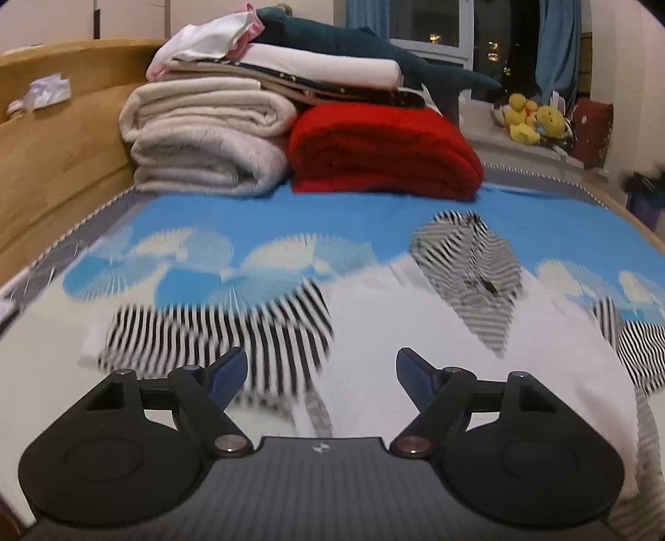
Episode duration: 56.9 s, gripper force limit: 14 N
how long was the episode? The episode lasted 56.9 s.
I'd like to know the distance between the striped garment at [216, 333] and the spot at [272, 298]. 0.111 m
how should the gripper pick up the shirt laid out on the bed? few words Pinch the fabric gently, lift slowly
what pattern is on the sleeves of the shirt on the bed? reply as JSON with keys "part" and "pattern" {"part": "sleeves", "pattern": "black and white stripes"}
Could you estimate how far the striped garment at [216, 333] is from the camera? 0.426 m
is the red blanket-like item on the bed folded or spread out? The red item is folded up in the stack.
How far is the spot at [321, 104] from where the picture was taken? 0.832 m
